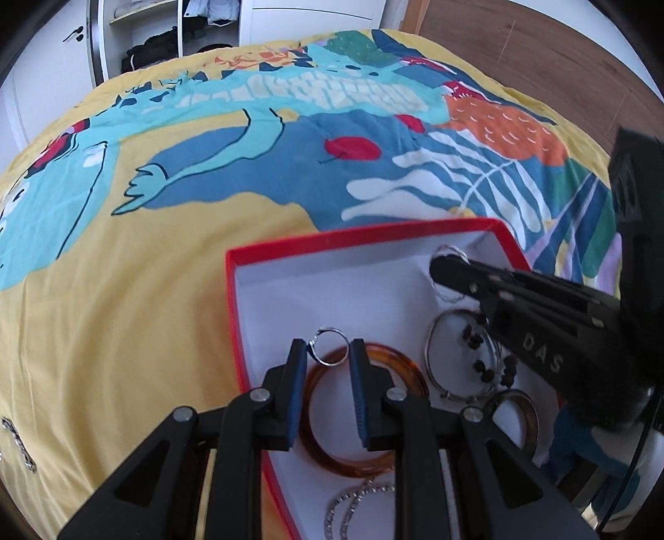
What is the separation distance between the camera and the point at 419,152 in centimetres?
25.6

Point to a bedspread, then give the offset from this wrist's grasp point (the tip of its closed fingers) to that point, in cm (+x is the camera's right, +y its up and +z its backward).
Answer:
(125, 290), offset (-13.7, 2.8, -0.1)

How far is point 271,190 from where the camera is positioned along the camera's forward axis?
7.50 inches

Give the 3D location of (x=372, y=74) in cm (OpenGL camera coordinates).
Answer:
(10.3, 48.2, -45.0)

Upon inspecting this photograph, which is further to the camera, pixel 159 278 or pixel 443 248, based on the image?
pixel 443 248

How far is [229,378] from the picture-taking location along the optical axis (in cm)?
12.1

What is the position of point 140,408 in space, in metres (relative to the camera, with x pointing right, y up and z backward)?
(-0.106, -0.072, -0.101)

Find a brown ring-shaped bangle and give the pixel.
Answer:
(526,414)

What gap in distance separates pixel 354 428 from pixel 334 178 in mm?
193

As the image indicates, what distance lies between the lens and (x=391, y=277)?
16.5 centimetres

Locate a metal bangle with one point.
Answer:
(431, 352)

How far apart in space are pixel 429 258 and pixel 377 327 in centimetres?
7.0

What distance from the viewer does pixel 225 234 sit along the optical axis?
0.162m

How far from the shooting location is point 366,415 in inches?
2.82

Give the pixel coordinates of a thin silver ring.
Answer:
(330, 346)

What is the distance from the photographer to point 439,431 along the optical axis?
0.063 meters

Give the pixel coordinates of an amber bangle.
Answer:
(398,361)

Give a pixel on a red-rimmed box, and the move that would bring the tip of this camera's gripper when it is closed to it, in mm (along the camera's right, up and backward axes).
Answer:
[232, 290], offset (-45, 30, 17)

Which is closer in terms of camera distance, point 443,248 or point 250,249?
point 250,249

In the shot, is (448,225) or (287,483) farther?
(448,225)

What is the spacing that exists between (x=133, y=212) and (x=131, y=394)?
0.147 meters

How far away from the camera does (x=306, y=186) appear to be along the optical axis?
0.654 ft

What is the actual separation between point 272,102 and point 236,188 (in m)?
0.198
